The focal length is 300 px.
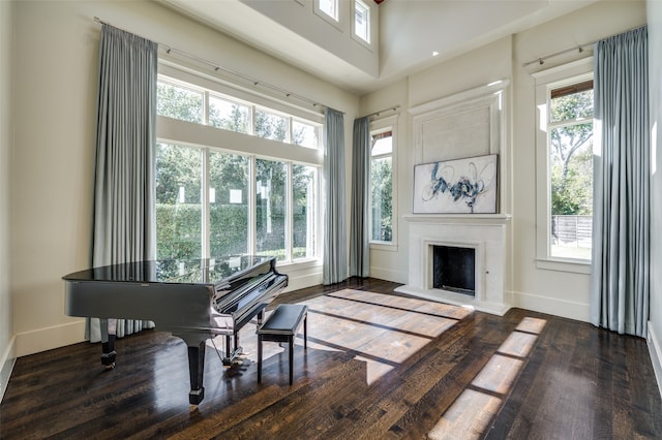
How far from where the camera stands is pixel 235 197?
177 inches

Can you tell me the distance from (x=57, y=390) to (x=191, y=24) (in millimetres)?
4123

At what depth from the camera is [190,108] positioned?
158 inches

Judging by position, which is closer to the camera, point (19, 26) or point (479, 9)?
point (19, 26)

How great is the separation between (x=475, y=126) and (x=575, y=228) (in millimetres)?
1946

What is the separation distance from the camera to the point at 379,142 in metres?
6.07

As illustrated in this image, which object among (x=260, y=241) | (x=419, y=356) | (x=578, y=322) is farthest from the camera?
(x=260, y=241)

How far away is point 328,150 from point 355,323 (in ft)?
10.5

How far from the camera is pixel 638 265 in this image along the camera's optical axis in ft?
10.5

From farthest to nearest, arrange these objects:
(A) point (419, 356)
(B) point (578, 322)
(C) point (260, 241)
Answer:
1. (C) point (260, 241)
2. (B) point (578, 322)
3. (A) point (419, 356)

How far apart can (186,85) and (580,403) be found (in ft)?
16.6

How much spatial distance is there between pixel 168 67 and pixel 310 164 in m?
2.60

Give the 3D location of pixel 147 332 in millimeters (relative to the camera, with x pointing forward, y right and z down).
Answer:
(3373, -2049, 1253)

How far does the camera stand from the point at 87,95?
3.14m

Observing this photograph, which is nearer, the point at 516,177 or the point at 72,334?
the point at 72,334

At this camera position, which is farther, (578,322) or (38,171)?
(578,322)

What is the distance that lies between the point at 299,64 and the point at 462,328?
4.62 meters

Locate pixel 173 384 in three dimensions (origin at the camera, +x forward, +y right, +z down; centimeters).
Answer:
(232, -121, 127)

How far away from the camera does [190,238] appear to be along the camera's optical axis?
157 inches

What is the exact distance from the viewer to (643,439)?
1.75 metres

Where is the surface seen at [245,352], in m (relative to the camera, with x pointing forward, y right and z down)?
(2.84, -0.80, 1.25)

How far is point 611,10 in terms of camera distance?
3.54 meters

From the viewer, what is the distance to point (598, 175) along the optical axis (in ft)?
11.5
